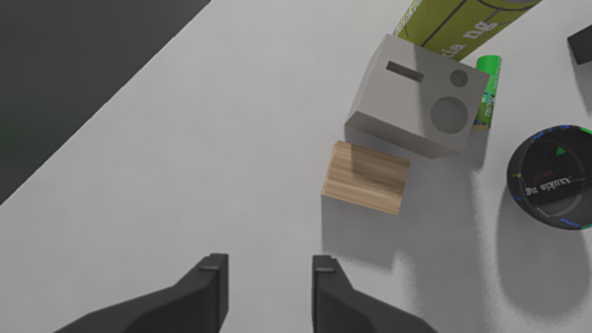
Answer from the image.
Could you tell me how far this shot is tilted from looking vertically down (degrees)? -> 4°.
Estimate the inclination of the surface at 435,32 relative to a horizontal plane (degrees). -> 90°.
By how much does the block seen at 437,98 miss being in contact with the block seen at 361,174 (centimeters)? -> 1.5 cm.
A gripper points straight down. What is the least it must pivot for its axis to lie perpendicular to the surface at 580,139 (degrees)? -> 74°.
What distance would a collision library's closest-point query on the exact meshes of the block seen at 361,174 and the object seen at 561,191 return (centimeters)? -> 8.7 cm.
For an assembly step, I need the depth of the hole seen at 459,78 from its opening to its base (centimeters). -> 0.9 cm.
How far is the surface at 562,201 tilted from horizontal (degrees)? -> 48°.
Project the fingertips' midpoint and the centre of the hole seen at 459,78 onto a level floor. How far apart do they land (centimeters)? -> 19.8 cm.
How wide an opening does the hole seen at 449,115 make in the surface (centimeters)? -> 3.2 cm.
